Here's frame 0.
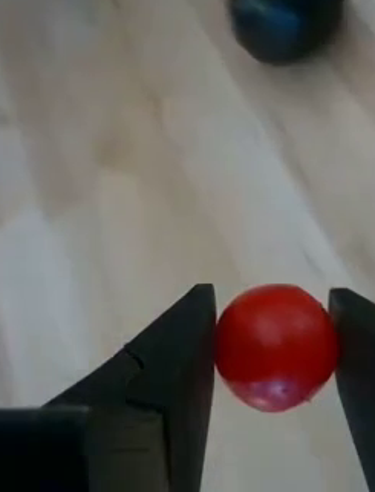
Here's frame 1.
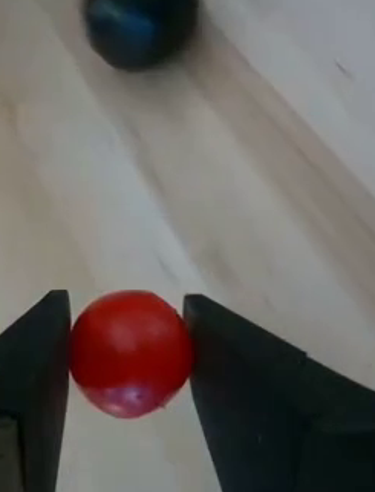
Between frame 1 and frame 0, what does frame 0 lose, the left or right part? right
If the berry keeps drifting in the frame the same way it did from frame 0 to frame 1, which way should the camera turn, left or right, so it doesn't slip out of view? left
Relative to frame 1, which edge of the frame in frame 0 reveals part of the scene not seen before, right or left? left
